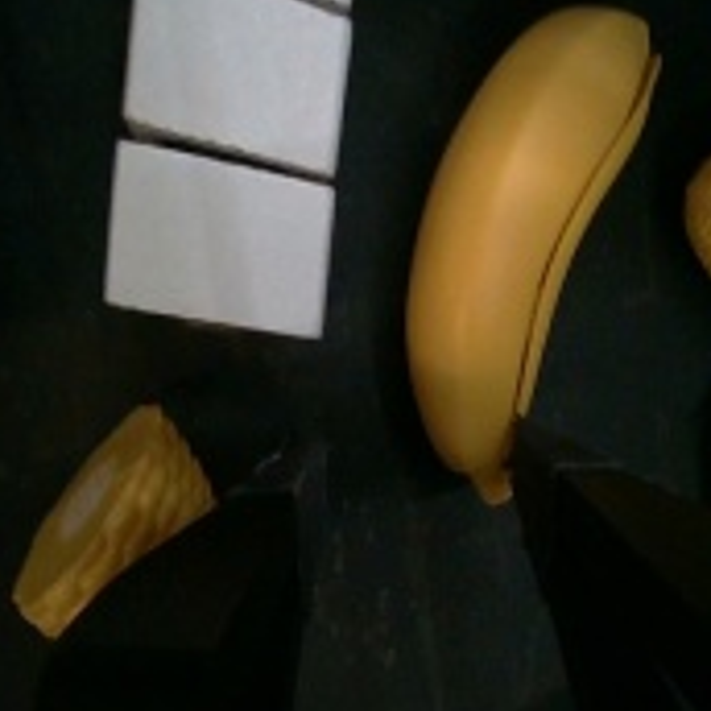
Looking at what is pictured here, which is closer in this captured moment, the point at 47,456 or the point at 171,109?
the point at 171,109

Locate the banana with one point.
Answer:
[531, 237]

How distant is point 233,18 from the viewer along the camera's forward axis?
4.21 inches

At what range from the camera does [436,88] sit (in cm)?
15.1

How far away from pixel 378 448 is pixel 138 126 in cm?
7.7

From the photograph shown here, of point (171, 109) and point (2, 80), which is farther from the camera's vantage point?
point (2, 80)

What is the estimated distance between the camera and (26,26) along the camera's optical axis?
132 mm

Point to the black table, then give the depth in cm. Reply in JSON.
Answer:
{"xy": [22, 374], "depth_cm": 13.7}

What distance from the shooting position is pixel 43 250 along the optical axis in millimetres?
136

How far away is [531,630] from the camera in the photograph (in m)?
0.169

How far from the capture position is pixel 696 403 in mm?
173

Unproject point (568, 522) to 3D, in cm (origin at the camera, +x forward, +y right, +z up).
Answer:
(11.1, 3.7, -2.2)

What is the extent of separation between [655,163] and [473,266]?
0.071 meters

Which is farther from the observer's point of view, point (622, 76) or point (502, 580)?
point (502, 580)

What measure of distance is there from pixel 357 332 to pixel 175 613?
0.080m

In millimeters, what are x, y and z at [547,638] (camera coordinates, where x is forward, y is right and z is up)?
(170, 52, -57)

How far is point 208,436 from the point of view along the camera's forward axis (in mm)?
146

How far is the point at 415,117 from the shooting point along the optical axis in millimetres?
150

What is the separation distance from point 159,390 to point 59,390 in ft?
0.065
